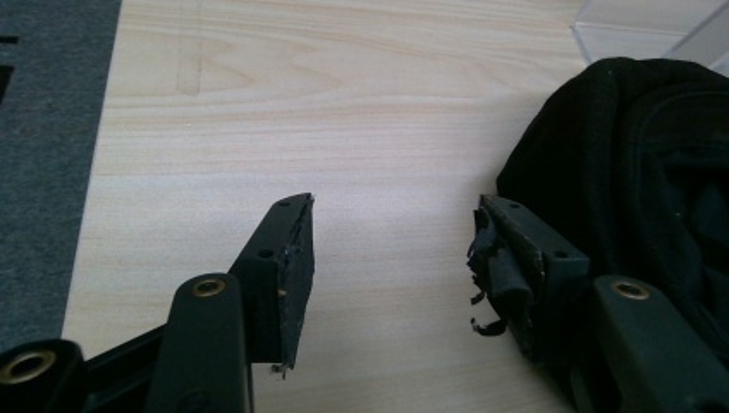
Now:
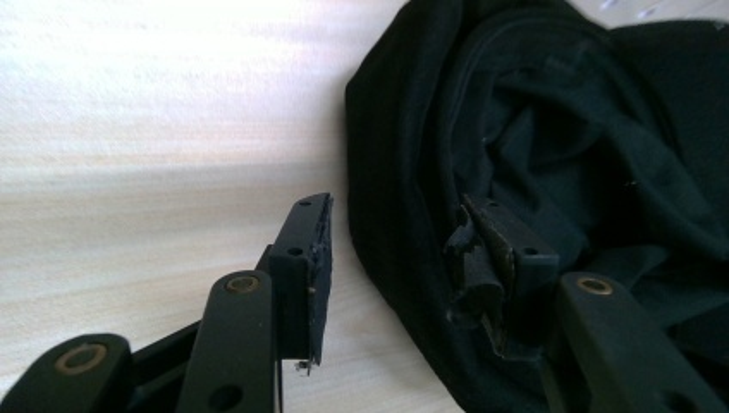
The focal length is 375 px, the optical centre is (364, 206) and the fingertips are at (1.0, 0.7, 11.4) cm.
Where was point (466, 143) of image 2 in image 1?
[656, 222]
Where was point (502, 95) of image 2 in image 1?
[673, 176]
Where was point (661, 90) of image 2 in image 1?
out of view
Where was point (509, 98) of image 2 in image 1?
[681, 180]
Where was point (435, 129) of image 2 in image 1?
[622, 201]
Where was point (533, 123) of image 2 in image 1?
[722, 199]
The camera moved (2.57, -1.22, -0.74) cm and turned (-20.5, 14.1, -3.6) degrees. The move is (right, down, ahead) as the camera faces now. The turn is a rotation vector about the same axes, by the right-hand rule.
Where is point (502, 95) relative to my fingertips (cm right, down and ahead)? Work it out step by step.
Same point in image 1: (673, 176)
Lens distortion: small
With the camera's turn undone = (673, 176) rotated by (20.5, -14.1, 3.6) degrees = (564, 63)
Shift in x = 564 - 502 = 62 px
Pixels from centre = 564 - 364 = 200 px
Depth = (focal length * move right - pixels from centre * move ahead) / shift = (375 * 2.57 - 200 * (-0.74)) / 62 = (963.75 - (-148)) / 62 = 1111.75 / 62 = 17.9 cm
Right of the camera = (x - centre x) * depth / focal length = (502 - 364) * 17.9 / 375 = 6.6 cm
Down from the camera = (y - centre y) * depth / focal length = (95 - 206) * 17.9 / 375 = -5.3 cm
From the fingertips = (right, down, depth) - fingertips = (6.6, -5.3, 17.9) - (1.0, 0.7, 11.4) = (5.6, -6.0, 6.5) cm
Would the fingertips close on that exact spot? no
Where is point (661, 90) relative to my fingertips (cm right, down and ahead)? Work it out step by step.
Same point in image 1: out of view, so can't triangulate
Depth ~ 21.2 cm
Right of the camera ~ 17.0 cm
Down from the camera ~ -6.7 cm
From the fingertips = (right, down, depth) - fingertips = (17.0, -6.7, 21.2) - (1.0, 0.7, 11.4) = (16.0, -7.4, 9.8) cm
Would the fingertips close on that exact spot? no
